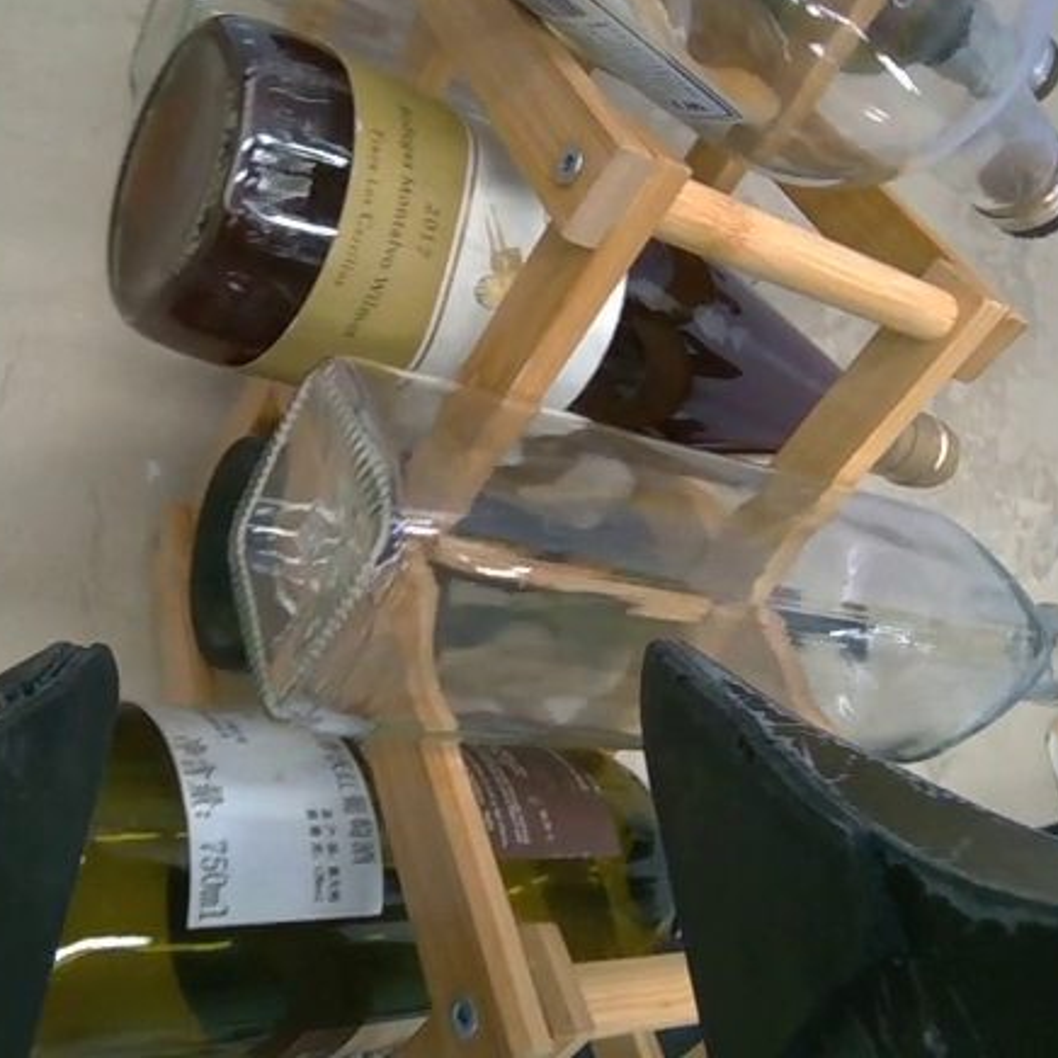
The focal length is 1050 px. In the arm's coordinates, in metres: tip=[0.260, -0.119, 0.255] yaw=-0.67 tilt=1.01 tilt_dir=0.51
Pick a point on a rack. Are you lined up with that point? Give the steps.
Rack: pixel (530, 1003)
Where the gripper would land if it went straight down: (280, 645)
Error right in the image ≈ 0.037 m
Error up in the image ≈ -0.060 m
Image right, in the arm's axes = (cos(yaw), sin(yaw)) = (cos(-0.67), sin(-0.67)) = (0.784, -0.621)
Image up, in the arm's axes = (-sin(yaw), cos(yaw)) = (0.621, 0.784)
Move = error right × image right + error up × image up = 0.037 × (0.784, -0.621) + (-0.060) × (0.621, 0.784) = (-0.008, -0.070) m
Goal = tip + move = (0.260, -0.119) + (-0.008, -0.070) = (0.252, -0.189) m
Distance to move = √((-0.008)² + (-0.070)²) = 0.070 m
Lined up (within 0.02 m)? 0.070 ≥ 0.02, so no
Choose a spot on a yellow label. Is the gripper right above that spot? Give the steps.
Yellow label: pixel (365, 316)
Where the gripper would land if it went straight down: (280, 645)
Error right in the image ≈ 0.030 m
Error up in the image ≈ 0.065 m
Image right, in the arm's axes = (cos(yaw), sin(yaw)) = (cos(-0.67), sin(-0.67)) = (0.784, -0.621)
Image up, in the arm's axes = (-sin(yaw), cos(yaw)) = (0.621, 0.784)
Move = error right × image right + error up × image up = 0.030 × (0.784, -0.621) + 0.065 × (0.621, 0.784) = (0.064, 0.032) m
Goal = tip + move = (0.260, -0.119) + (0.064, 0.032) = (0.324, -0.087) m
Distance to move = √(0.064² + 0.032²) = 0.072 m
Lined up (within 0.02 m)? 0.072 ≥ 0.02, so no
